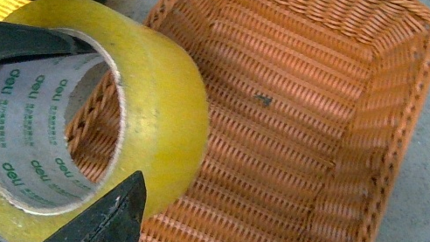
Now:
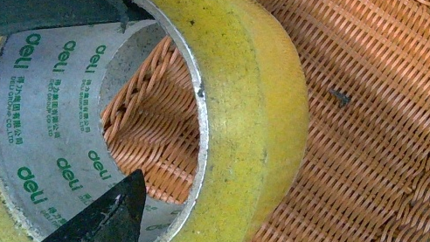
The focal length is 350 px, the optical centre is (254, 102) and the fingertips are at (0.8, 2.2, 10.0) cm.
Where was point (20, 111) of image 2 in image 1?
[4, 124]
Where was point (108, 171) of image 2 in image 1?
[71, 172]
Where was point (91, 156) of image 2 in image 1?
[57, 161]
